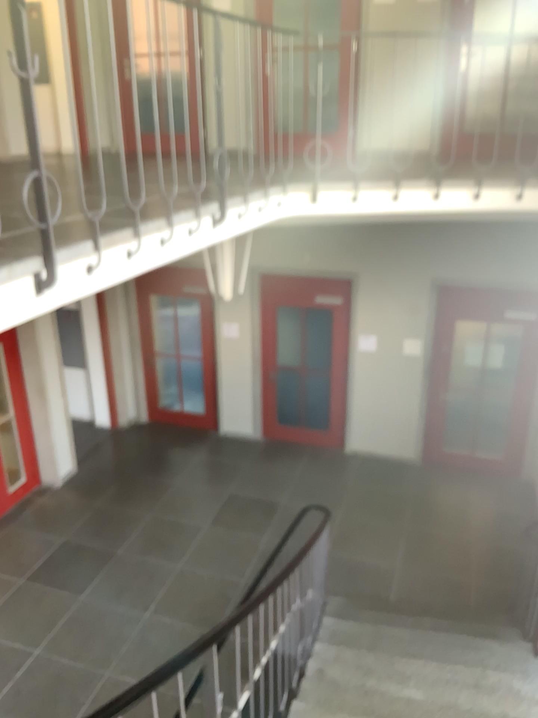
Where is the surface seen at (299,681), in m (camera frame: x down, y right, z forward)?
(1.91, 0.18, 3.60)

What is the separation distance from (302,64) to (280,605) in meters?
3.17

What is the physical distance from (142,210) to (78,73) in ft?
2.84

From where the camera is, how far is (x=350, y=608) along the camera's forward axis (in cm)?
497

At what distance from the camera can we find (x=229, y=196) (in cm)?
369

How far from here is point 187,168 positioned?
120 inches

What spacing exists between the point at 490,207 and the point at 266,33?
6.51 ft

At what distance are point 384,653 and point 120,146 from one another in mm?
3611

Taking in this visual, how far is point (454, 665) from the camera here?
4.07 meters

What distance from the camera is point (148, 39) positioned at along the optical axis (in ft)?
8.06

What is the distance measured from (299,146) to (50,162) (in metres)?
2.27

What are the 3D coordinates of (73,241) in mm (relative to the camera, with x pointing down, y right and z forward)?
(-447, -763, 2357)

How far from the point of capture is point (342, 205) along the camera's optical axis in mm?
4227

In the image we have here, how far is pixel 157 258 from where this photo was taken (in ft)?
9.36

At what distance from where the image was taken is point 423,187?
14.1 ft

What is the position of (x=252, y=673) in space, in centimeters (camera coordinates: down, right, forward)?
(127, -7, 245)

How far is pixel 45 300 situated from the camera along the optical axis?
84.9 inches
